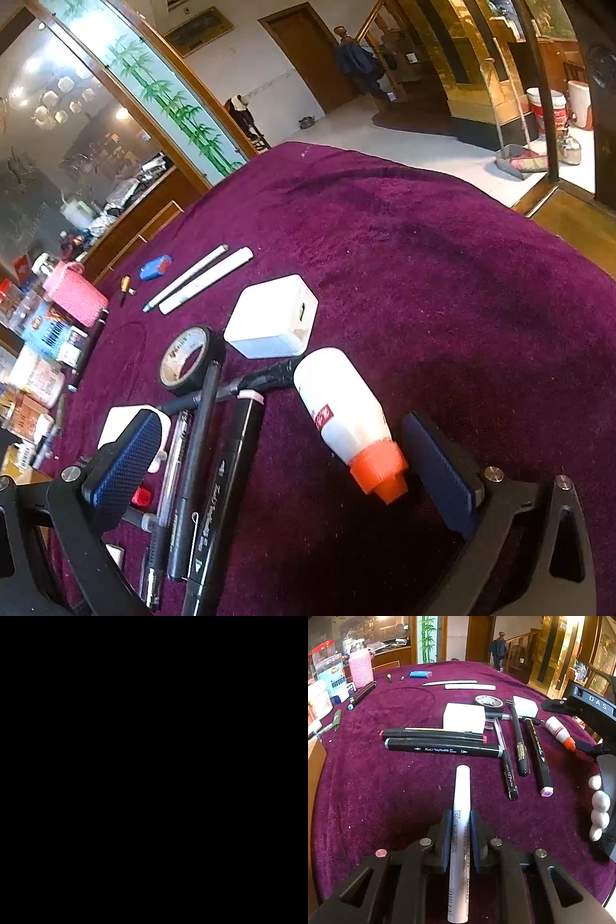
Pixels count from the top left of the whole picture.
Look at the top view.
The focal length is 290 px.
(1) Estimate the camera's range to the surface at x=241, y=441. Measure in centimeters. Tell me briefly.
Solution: The surface at x=241, y=441 lies at roughly 13.7 centimeters from the camera.
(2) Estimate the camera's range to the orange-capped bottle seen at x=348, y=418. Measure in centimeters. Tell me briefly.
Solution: The orange-capped bottle seen at x=348, y=418 lies at roughly 10.4 centimeters from the camera.
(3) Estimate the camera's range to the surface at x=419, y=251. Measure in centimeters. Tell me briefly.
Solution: The surface at x=419, y=251 lies at roughly 17.5 centimeters from the camera.
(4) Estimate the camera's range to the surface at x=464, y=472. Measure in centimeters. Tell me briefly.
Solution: The surface at x=464, y=472 lies at roughly 6.7 centimeters from the camera.
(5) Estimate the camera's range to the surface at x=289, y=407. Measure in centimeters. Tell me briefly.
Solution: The surface at x=289, y=407 lies at roughly 15.1 centimeters from the camera.
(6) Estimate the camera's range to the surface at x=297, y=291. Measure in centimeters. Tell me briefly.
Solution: The surface at x=297, y=291 lies at roughly 17.5 centimeters from the camera.
